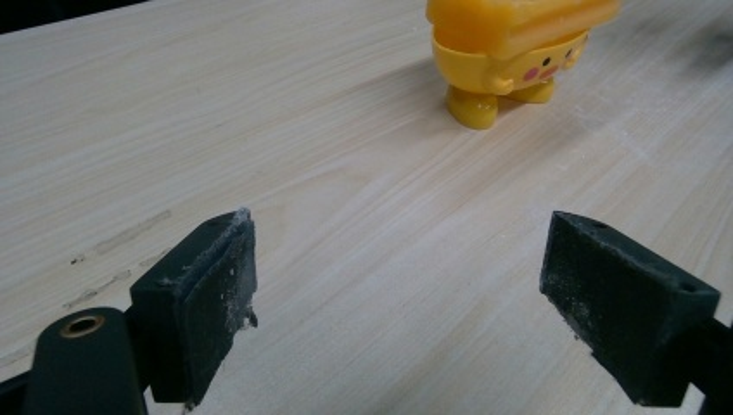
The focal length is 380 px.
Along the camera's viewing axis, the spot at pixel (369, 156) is 250 millimeters out.
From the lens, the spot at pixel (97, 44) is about 343 millimeters away.
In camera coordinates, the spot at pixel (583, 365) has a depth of 164 millimeters.
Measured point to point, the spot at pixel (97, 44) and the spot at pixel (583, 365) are 446 millimeters apart.
